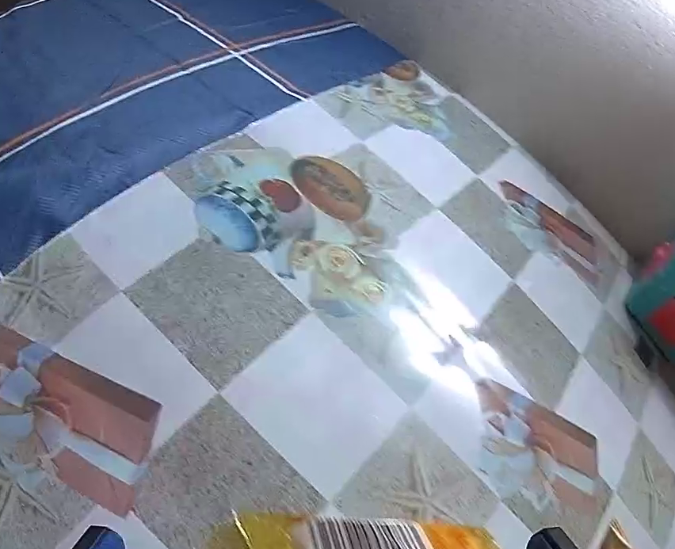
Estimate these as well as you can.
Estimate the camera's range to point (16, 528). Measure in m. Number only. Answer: 0.139
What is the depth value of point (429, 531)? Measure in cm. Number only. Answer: 16.0
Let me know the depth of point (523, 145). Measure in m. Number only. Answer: 0.393
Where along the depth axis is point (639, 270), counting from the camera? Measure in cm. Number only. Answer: 36.7
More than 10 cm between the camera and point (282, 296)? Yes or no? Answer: yes
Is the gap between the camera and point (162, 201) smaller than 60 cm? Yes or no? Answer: yes
